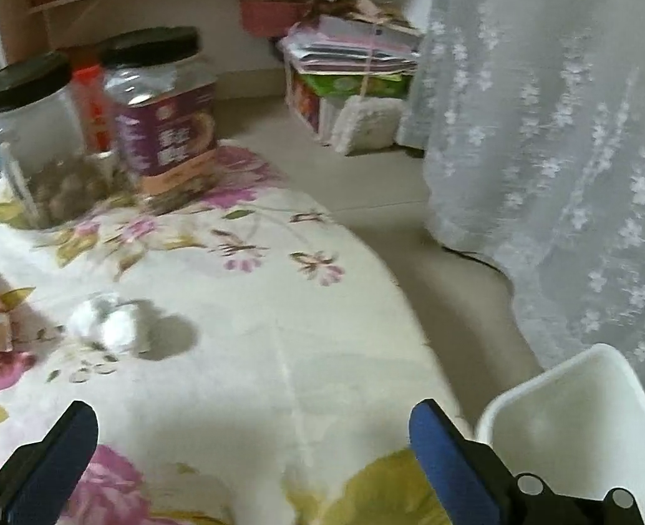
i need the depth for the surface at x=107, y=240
It's roughly 0.31 m from the lens.

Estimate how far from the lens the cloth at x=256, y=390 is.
Approximately 0.24 m.

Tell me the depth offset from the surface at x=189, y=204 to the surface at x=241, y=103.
It's 0.81 m farther away.

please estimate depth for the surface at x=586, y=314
Close to 0.47 m.

